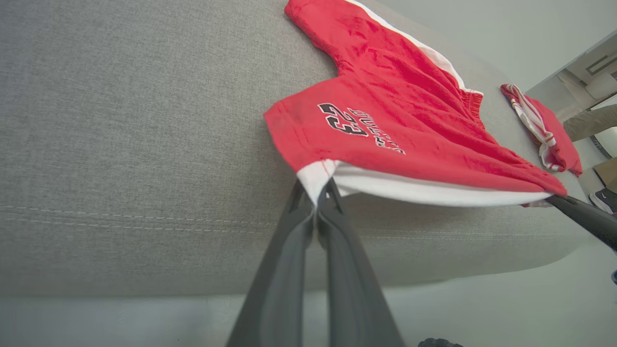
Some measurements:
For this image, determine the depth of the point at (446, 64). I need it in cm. Maybe 35.4 centimeters.
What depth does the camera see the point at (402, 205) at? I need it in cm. It's about 25.2 centimeters away.
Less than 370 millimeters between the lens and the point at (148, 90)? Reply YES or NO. YES.
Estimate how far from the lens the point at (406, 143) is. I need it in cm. 19.3 centimeters, roughly.
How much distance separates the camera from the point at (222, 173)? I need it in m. The depth is 0.185 meters.
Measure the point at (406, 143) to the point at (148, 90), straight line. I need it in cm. About 21.1 centimeters, straight-line.
